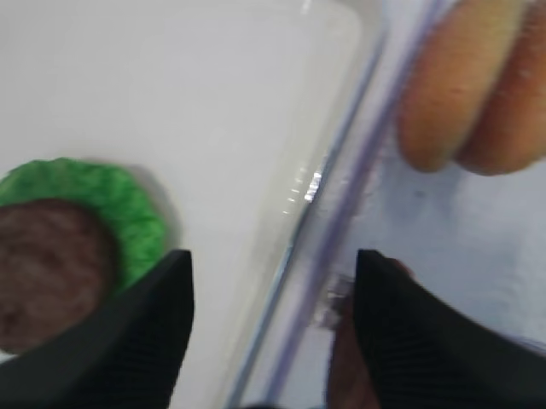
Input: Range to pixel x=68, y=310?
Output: 0.236 m
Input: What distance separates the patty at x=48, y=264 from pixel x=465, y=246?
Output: 0.251 m
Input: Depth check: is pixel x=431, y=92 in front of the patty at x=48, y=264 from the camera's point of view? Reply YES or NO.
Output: YES
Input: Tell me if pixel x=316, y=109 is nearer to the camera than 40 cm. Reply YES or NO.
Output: YES
